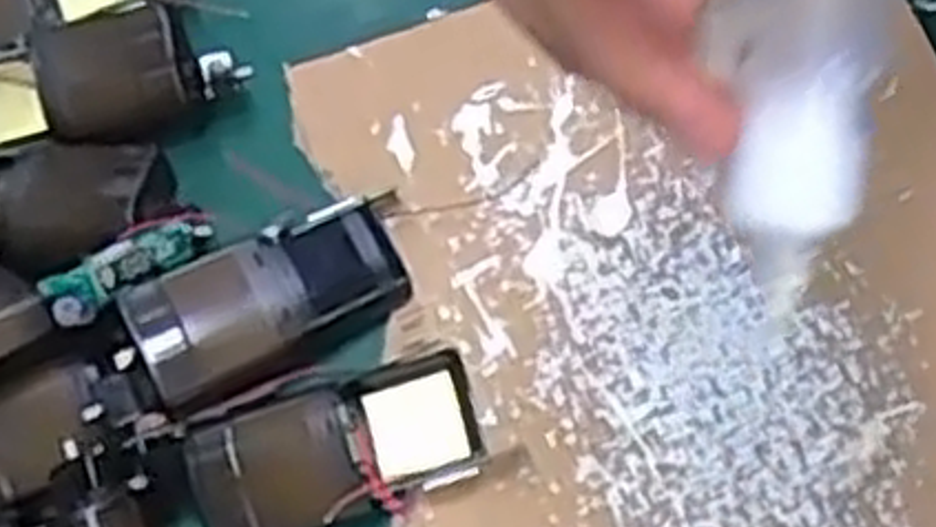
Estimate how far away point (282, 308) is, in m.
0.392
